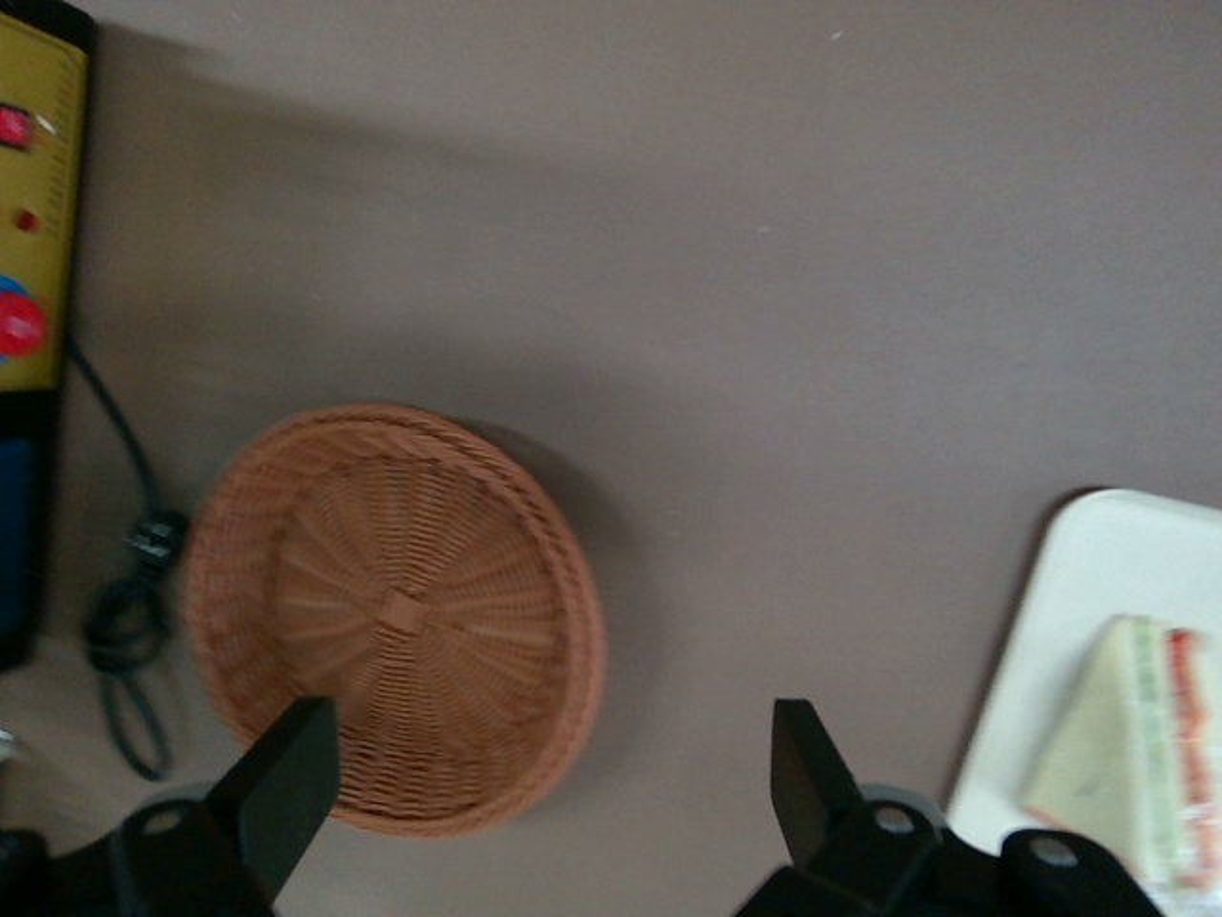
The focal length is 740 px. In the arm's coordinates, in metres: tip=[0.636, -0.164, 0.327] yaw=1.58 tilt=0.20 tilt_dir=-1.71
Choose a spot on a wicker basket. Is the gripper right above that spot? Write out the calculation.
Wicker basket: pixel (394, 612)
Spot straight below the gripper: (692, 481)
Gap right in the picture ≈ -0.206 m
Gap up in the picture ≈ -0.093 m
Picture right, in the arm's axes = (cos(yaw), sin(yaw)) = (cos(1.58), sin(1.58)) = (-0.009, 1.000)
Picture up, in the arm's axes = (-sin(yaw), cos(yaw)) = (-1.000, -0.009)
Move = gap right × picture right + gap up × picture up = -0.206 × (-0.009, 1.000) + (-0.093) × (-1.000, -0.009) = (0.095, -0.205) m
Target = tip + move = (0.636, -0.164) + (0.095, -0.205) = (0.731, -0.369) m
Distance to move = √(0.095² + (-0.205)²) = 0.226 m
Lined up (within 0.02 m)? 0.226 ≥ 0.02, so no
